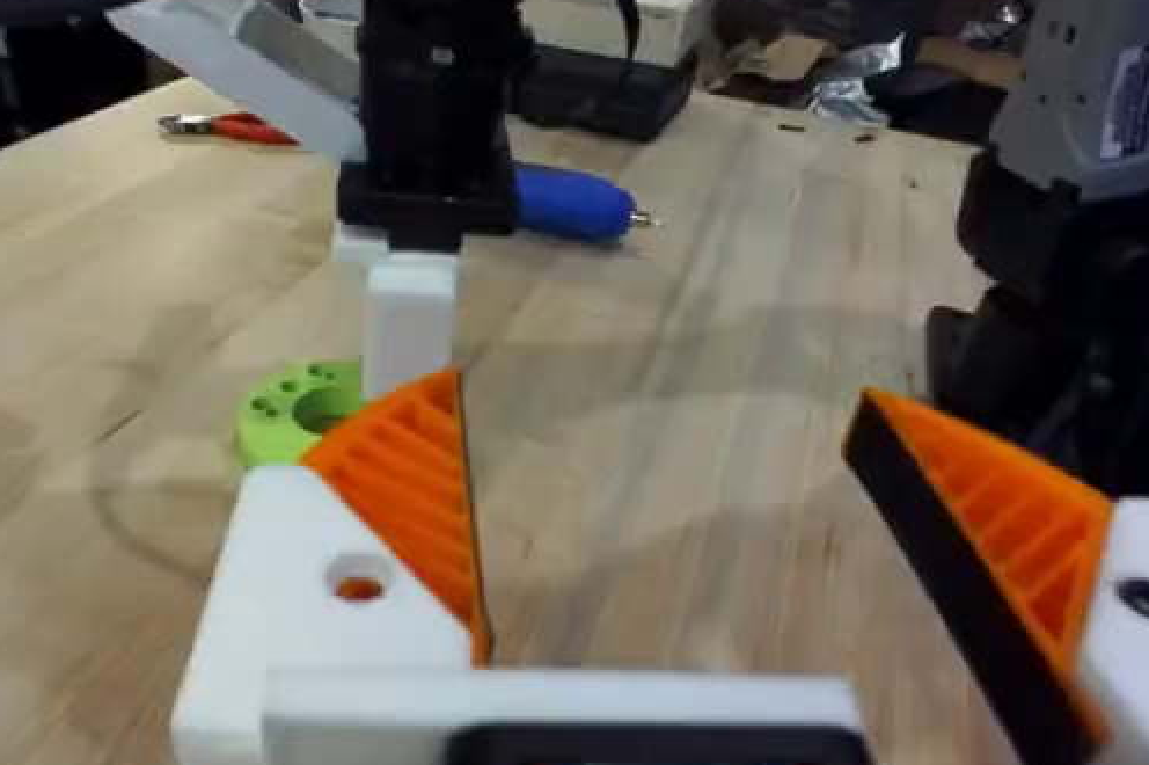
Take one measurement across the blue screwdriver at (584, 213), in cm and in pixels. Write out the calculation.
True size ≈ 4.5 cm
Edge pixels: (579, 238), (592, 175)
Apparent size = √((592 − 579)² + (238 − 175)²) = 64 px
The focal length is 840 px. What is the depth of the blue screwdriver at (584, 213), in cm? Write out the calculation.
Depth = focal length × true size ÷ apparent size = 840 × 4.5 ÷ 64 = 59.1 cm
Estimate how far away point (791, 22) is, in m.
1.589
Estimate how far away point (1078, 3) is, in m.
0.343
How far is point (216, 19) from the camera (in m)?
0.287
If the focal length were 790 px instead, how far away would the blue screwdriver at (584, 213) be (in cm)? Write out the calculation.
Depth = focal length × true size ÷ apparent size = 790 × 4.5 ÷ 64 = 55.5 cm
